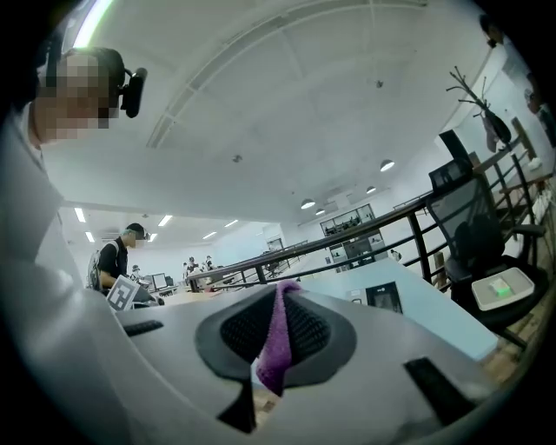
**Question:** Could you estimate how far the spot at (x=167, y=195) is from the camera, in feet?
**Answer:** 7

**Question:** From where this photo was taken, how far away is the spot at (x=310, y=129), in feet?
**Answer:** 9

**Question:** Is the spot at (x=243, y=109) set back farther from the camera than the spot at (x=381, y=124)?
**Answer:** no

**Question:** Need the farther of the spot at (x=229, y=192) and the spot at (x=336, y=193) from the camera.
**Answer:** spot at (x=336, y=193)

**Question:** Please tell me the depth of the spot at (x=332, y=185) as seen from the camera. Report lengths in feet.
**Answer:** 18

